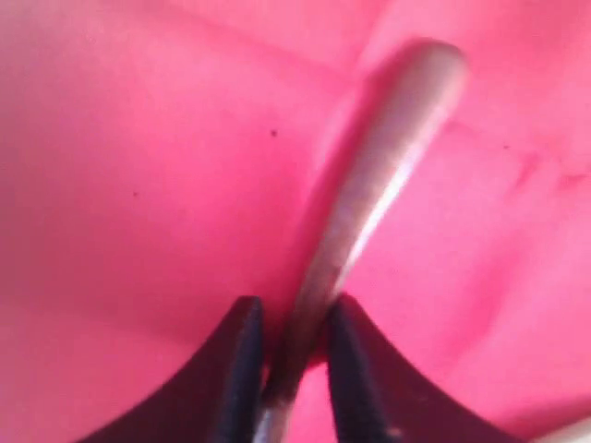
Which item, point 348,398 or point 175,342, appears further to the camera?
point 175,342

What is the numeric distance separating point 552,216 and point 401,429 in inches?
2.80

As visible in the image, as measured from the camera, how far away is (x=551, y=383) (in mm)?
116

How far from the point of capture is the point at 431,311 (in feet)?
0.375

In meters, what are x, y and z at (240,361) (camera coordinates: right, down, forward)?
(-0.010, 0.031, 0.089)

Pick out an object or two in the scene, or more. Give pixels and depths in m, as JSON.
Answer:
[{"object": "dark wooden spoon", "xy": [369, 203], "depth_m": 0.103}]

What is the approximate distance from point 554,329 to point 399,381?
2.33 inches

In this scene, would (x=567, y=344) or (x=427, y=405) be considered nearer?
(x=427, y=405)

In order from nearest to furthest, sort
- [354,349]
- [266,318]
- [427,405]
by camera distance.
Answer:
[427,405] < [354,349] < [266,318]

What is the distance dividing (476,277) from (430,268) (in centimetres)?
1.1

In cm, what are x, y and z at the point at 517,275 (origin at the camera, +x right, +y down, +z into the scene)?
(5.5, 1.7, 11.2)

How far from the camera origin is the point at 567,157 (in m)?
0.107

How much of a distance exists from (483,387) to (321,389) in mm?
41

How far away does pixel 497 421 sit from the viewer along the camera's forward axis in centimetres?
11.8

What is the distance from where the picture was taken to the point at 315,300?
107mm

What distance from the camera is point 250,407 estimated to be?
108 millimetres

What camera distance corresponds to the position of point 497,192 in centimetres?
10.9

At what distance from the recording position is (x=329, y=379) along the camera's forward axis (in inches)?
4.78
